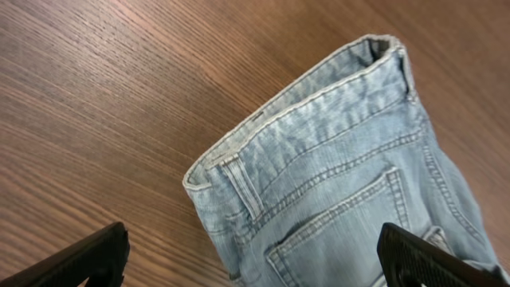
**After a horizontal flip of this photo, the pocket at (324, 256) would be on which side of the gripper: left or right?**
left

**When laying out callouts, which side of the pocket, left or right, is nearer the gripper?**
left

